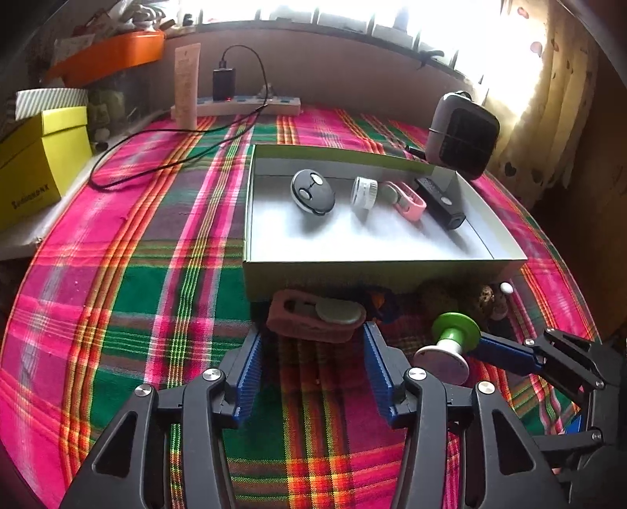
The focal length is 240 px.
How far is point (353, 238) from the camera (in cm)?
18.4
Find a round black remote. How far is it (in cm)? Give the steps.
Position in the image: (312, 192)
Edges: (295, 173), (329, 212)
Span in the image = sqrt((329 - 295)^2 + (212 - 173)^2) = 52 px
Real span ≈ 4.2 cm
Distance from the camera = focal length * real span / span in the image = 240 * 4.2 / 52 = 19.4 cm
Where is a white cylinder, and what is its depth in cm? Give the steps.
Position in the image: (364, 193)
Edges: (351, 191), (376, 196)
Span in the image = sqrt((376 - 351)^2 + (196 - 191)^2) = 25 px
Real span ≈ 2.1 cm
Distance from the camera = focal length * real span / span in the image = 240 * 2.1 / 25 = 20.2 cm
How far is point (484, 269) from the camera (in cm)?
15.0
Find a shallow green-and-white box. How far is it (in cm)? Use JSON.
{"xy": [376, 266], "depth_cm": 12.5}
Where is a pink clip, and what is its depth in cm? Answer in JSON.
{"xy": [405, 199], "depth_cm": 20.7}
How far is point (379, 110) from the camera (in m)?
0.53
